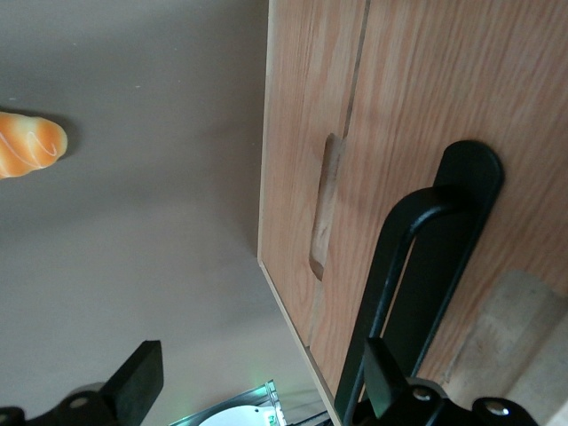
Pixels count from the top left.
**Question:** Ranking the roll at column 32, row 146 and the handle at column 416, row 265 by distance from the camera, which comes out farther?
**Answer:** The roll

**Question:** Is the spot at pixel column 127, row 170 farther from the camera than the cut-out notch at column 323, row 205, or is it the other way around?
**Answer:** The spot at pixel column 127, row 170

**Question:** Let me know the depth of the spot at pixel column 35, row 361. Answer in cm.
**Answer:** 43.0 cm

**Question:** Check whether the distance from the camera to the spot at pixel column 526, row 366 is below 20 cm. Yes or no?
**Answer:** Yes

